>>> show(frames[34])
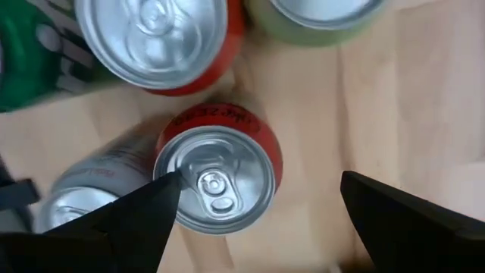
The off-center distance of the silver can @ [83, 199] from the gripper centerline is 0.085 m left.
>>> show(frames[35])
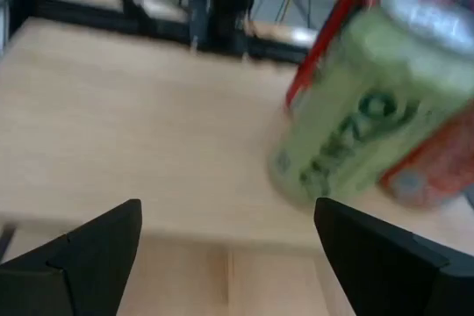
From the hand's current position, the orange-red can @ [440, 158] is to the right.
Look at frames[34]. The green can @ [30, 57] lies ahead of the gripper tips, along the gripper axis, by 0.017 m.
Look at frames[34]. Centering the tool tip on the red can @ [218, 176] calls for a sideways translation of 0.020 m left.
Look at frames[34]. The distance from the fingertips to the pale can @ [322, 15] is 0.070 m.
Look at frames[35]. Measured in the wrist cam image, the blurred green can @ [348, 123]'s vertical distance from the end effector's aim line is 0.022 m up.
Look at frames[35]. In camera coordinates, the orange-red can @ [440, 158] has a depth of 0.188 m.
